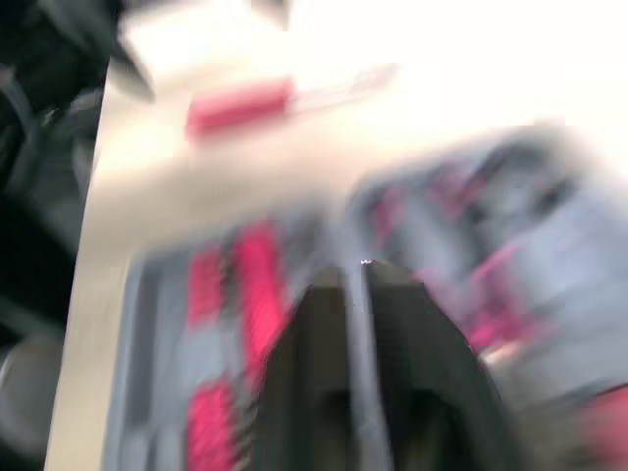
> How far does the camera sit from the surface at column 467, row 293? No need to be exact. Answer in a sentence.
The camera is 17 centimeters from the surface at column 467, row 293.
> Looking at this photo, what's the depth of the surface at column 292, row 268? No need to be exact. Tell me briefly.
20 centimeters.
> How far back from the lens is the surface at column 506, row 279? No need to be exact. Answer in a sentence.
I'd estimate 17 centimeters.
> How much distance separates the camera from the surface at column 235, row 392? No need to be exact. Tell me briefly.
16 centimeters or so.
